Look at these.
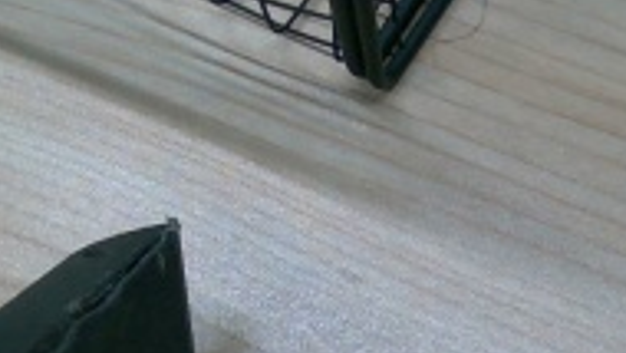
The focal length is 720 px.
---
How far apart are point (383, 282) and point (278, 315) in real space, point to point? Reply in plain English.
About 0.016 m apart.
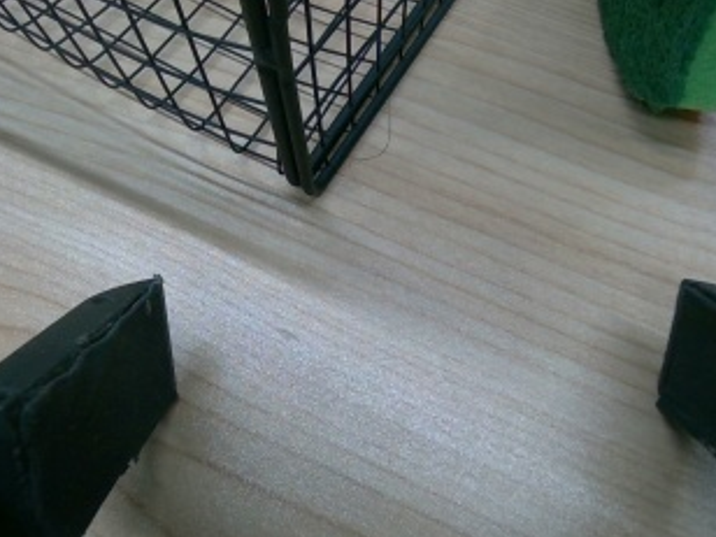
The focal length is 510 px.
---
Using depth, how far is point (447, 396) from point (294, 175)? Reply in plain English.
Roughly 0.054 m.
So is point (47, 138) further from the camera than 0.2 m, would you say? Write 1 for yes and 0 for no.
0
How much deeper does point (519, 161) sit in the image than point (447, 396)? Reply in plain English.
0.023 m farther.
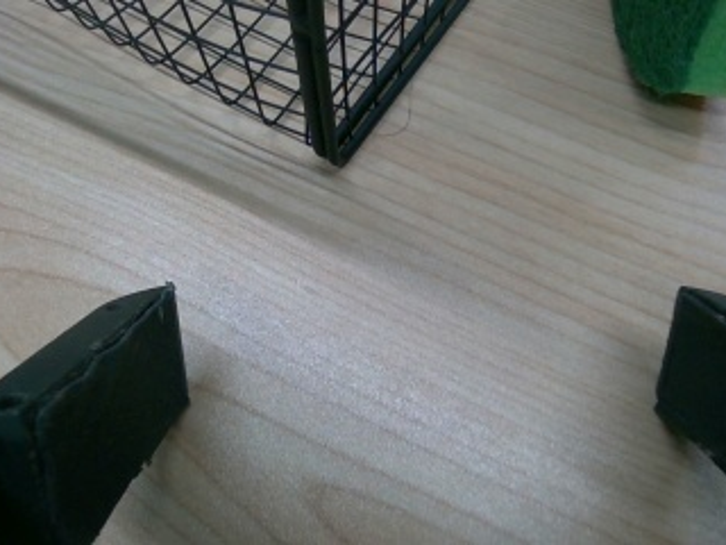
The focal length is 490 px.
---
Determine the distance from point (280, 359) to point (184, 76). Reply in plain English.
Best guess: 0.085 m.
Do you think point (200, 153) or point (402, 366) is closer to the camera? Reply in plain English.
Point (402, 366), I think.
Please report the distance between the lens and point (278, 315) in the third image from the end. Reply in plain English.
About 0.104 m from the camera.
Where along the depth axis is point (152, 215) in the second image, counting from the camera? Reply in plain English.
It's 0.115 m away.
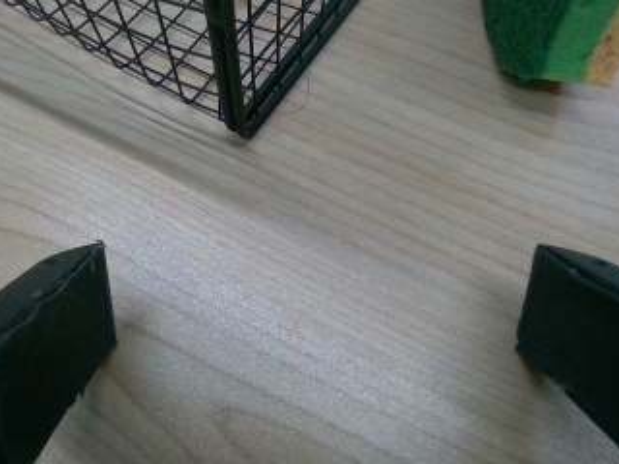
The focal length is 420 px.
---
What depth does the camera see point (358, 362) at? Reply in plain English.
Roughly 0.094 m from the viewpoint.
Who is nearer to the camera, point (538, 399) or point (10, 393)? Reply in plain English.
That would be point (10, 393).
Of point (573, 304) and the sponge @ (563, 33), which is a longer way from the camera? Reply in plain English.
The sponge @ (563, 33), it's more distant.
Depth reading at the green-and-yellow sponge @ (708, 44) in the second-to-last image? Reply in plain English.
Depth: 0.105 m.
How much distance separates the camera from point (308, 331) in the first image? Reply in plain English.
0.102 m or so.
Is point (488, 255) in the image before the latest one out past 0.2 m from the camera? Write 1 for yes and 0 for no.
0
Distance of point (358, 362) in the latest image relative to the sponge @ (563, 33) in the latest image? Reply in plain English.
approx 0.098 m
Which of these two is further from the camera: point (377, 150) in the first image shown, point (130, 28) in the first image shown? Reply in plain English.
Point (130, 28) in the first image shown is farther.
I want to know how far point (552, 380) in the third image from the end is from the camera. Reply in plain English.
Somewhere near 0.095 m.
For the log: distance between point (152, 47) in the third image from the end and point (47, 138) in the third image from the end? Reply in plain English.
0.037 m or so.
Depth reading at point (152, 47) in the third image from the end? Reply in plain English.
I'd estimate 0.137 m.
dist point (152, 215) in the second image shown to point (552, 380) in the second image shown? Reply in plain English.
Just about 0.092 m.
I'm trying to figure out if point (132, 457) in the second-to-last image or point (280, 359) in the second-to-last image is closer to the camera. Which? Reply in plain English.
Point (132, 457) in the second-to-last image.
